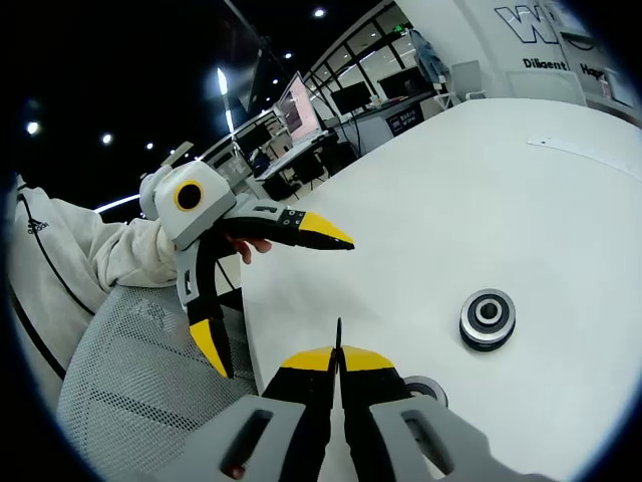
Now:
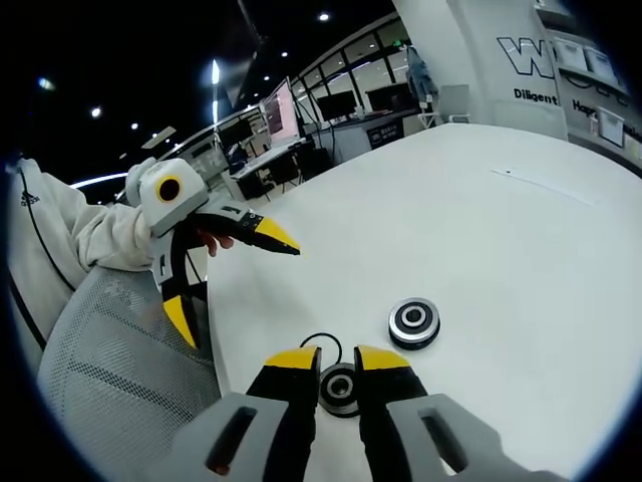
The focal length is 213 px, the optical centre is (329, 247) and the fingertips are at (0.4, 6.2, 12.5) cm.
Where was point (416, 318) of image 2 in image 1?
[492, 314]
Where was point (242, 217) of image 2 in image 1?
[280, 215]
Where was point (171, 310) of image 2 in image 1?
[197, 335]
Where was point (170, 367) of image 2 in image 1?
[205, 388]
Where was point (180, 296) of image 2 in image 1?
[207, 319]
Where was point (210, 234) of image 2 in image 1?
[242, 240]
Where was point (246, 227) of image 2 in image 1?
[287, 225]
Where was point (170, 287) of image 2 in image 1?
[196, 308]
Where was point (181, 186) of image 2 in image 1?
[202, 191]
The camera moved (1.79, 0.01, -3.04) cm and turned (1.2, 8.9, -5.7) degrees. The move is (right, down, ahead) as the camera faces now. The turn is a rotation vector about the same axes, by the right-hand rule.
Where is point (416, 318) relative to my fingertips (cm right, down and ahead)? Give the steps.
In image 1: (492, 314)
Lens distortion: too large to triangulate
Estimated depth ≈ 15.3 cm
Right of the camera ≈ 6.9 cm
Down from the camera ≈ 5.7 cm
Offset = (right, down, depth) − fingertips = (6.9, 5.7, 15.3) − (0.4, 6.2, 12.5) = (6.5, -0.5, 2.8) cm
Between the fingers? no
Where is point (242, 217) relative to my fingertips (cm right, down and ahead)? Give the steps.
In image 1: (280, 215)
Lens distortion: small
With the camera's turn undone = (280, 215) rotated by (-1.2, -8.9, 5.7) degrees = (247, 211)
Parallax in y = 211 − 217 = -6 px, too small to triangulate
Estimated depth ≈ 20.3 cm
Right of the camera ≈ -8.9 cm
Down from the camera ≈ -3.0 cm
Offset = (right, down, depth) − fingertips = (-8.9, -3.0, 20.3) − (0.4, 6.2, 12.5) = (-9.3, -9.2, 7.8) cm
Between the fingers? no
